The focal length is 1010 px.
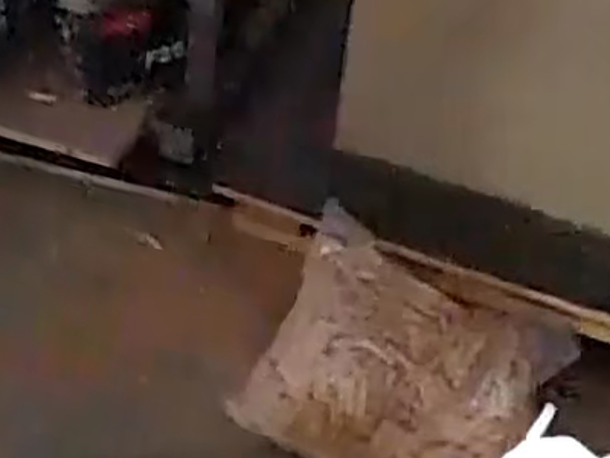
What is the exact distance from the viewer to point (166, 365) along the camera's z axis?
1311 mm

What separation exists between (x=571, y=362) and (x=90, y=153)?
62.7cm

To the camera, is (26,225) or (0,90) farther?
(26,225)

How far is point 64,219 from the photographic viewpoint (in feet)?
4.498

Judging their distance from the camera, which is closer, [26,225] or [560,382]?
[560,382]

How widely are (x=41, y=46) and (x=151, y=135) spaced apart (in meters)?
0.178

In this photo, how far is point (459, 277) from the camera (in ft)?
3.737

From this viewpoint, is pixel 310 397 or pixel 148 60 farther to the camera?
pixel 148 60

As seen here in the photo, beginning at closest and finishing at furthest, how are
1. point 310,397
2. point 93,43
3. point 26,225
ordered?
point 310,397 < point 93,43 < point 26,225

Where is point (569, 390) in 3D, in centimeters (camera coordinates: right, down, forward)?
(28.8, 17.6, 112.5)

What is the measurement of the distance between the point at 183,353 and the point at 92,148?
0.289 meters

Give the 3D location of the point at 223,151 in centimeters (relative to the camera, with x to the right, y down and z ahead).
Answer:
(-10.5, -9.9, 128.4)

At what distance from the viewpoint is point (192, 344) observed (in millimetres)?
1309

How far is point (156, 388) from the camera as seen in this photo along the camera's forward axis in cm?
132.4

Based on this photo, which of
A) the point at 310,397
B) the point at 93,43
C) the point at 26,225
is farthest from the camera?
the point at 26,225

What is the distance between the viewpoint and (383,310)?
1104 millimetres

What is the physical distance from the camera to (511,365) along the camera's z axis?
3.618ft

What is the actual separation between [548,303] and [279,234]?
308 millimetres

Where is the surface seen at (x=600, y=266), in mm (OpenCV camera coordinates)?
(316, 40, 1106)

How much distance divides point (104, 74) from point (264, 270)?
316 millimetres

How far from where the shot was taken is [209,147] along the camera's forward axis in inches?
49.86

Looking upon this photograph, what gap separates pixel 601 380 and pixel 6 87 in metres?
0.776

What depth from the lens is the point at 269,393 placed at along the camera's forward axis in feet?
3.556
